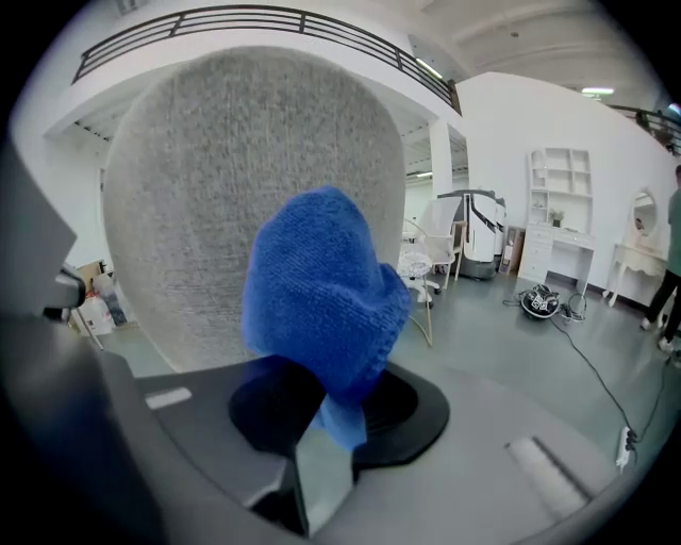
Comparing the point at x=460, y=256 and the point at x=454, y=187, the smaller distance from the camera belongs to the point at x=460, y=256.
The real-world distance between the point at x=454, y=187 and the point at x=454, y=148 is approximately 2.0 m.
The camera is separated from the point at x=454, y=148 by 3.0 m.
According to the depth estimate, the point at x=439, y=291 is 1.4 m from the camera.
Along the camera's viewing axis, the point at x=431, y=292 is 1.5 m out.
